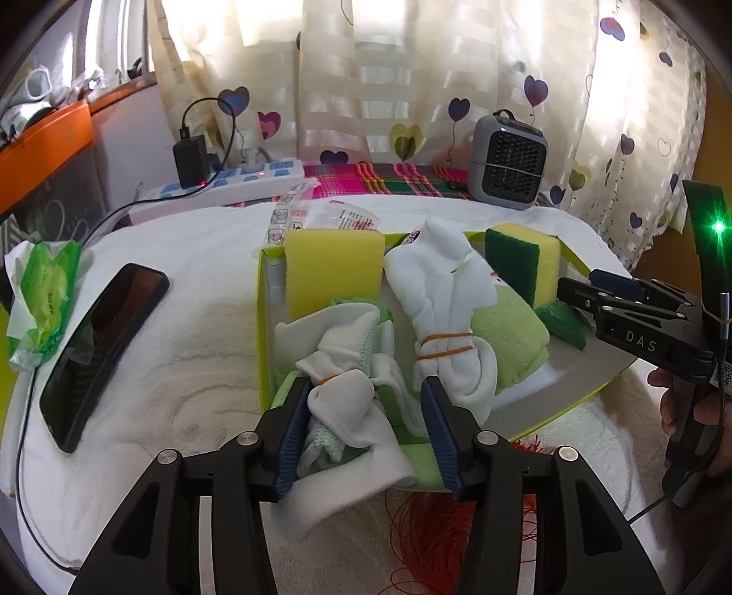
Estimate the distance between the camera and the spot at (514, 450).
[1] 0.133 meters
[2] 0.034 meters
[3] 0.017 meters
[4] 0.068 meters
4
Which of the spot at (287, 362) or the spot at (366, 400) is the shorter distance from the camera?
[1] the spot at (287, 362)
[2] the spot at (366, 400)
2
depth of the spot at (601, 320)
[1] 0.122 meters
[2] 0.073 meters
1
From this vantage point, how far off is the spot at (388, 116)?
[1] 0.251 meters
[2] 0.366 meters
2
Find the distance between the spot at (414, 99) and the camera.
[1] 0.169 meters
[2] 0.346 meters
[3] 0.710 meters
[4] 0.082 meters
2
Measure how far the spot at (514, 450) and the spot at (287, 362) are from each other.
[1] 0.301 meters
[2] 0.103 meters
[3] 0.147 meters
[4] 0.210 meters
2
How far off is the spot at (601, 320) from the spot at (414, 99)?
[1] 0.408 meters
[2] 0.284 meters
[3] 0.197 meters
1
